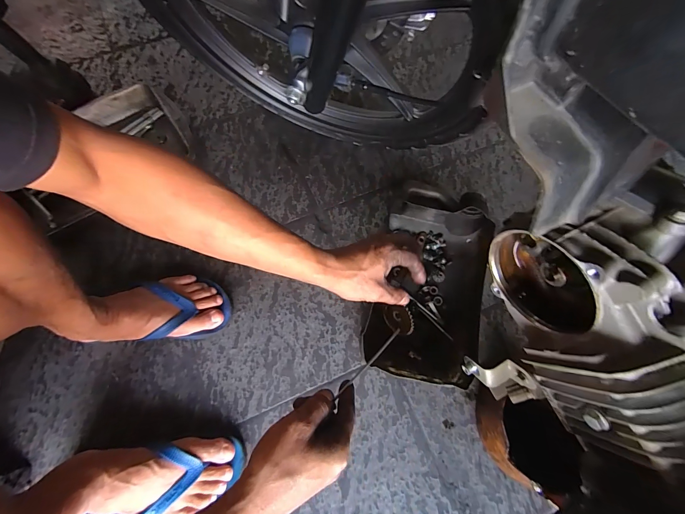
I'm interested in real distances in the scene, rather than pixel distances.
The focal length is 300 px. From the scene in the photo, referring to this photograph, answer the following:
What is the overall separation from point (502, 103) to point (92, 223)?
0.69m

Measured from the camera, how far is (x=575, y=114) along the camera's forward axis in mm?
131

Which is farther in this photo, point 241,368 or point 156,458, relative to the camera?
point 241,368

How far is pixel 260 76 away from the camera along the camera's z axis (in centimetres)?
55.3

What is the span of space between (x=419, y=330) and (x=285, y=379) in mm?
235

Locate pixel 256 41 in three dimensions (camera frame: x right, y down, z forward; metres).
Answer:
(-0.207, -0.520, 0.737)

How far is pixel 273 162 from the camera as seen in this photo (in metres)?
0.64

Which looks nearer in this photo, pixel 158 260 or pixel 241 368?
pixel 241 368

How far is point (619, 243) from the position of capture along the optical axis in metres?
0.18

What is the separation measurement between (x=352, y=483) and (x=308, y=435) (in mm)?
259

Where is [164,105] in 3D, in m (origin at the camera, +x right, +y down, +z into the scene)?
(-0.365, -0.311, 0.625)

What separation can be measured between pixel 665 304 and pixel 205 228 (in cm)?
35.0

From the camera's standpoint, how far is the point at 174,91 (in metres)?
0.69

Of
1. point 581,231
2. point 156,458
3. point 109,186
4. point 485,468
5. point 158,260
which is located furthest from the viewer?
point 158,260

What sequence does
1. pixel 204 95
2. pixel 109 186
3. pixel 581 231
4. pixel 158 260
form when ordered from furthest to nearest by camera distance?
pixel 204 95
pixel 158 260
pixel 109 186
pixel 581 231

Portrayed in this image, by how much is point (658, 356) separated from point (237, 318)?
1.684ft

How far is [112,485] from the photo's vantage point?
38.0 centimetres

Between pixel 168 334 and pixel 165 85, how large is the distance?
574 mm

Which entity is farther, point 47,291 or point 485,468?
point 485,468

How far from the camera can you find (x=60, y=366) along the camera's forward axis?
0.50m

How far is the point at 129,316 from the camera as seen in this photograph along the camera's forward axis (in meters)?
0.46

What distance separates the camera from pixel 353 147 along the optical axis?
643 mm

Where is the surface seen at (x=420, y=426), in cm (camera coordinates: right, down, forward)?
(12.3, 26.7, 48.2)
